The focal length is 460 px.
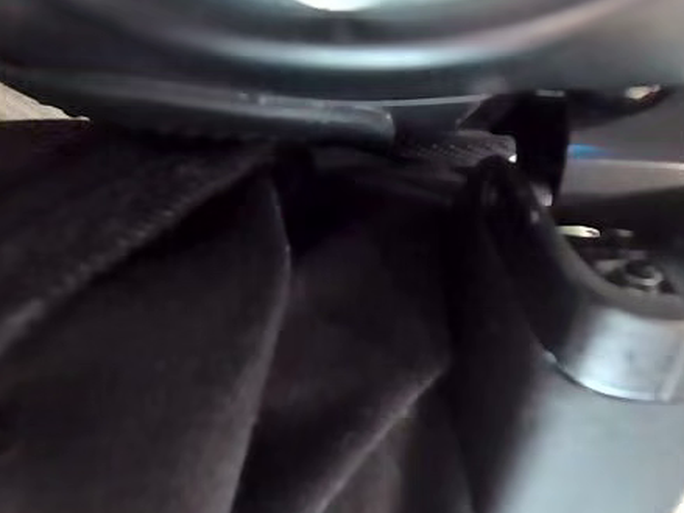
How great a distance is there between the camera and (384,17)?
49 millimetres

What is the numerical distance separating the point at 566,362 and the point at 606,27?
3.8 cm

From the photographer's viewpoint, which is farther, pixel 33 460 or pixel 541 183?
pixel 541 183

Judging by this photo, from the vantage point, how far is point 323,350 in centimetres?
6.4

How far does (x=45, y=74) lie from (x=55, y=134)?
0.011 meters

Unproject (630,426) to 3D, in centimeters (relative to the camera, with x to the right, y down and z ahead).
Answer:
(3.6, 2.1, 5.7)

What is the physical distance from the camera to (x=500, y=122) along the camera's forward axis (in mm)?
71

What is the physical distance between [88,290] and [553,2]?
6.1 cm

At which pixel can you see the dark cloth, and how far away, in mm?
(112, 370), 51 mm

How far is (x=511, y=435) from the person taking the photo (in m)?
0.061

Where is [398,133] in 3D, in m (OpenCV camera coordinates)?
(0.008, -0.018, 0.067)

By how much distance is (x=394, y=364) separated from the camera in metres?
0.065

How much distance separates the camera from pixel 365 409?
6.1cm

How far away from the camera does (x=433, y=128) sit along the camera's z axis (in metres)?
0.066

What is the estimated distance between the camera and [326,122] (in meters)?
0.062

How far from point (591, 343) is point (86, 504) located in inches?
2.18
